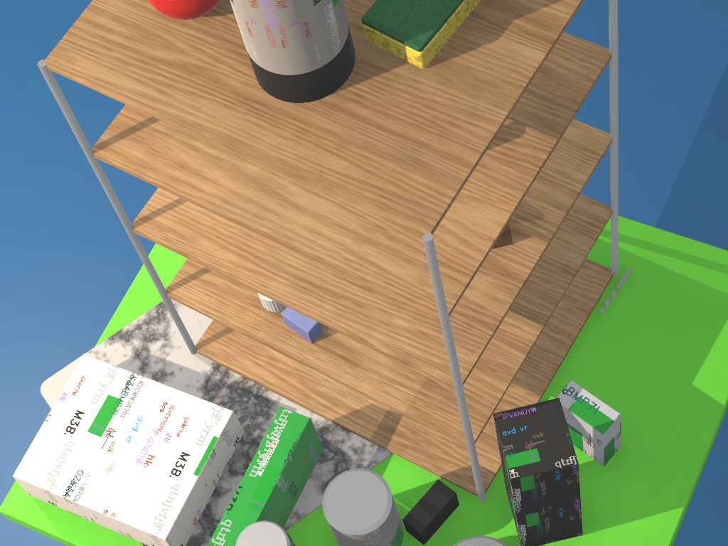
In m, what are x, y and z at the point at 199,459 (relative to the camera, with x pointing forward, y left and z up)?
(1.751, 0.182, -0.207)

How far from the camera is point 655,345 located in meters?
1.810

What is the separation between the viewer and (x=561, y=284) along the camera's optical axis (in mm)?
1694

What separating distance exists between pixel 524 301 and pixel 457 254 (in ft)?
1.002

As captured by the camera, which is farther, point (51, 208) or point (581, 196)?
point (51, 208)

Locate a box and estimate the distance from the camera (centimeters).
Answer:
(540,472), 153.6 centimeters

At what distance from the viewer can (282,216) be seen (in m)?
1.447

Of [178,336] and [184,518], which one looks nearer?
[184,518]

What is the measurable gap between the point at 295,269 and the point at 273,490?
0.858 feet

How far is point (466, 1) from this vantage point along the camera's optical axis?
52.39 inches

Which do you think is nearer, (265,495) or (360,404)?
(265,495)

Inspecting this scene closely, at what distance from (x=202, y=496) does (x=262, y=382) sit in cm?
15.7

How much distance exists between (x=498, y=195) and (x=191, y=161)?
0.964 ft

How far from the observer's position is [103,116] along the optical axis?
121.51 inches

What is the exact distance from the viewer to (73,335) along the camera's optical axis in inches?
112.39

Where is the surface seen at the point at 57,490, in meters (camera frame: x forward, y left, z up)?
(1.757, 0.341, -0.242)

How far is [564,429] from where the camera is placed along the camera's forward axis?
61.18 inches

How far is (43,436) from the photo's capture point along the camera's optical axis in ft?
5.879
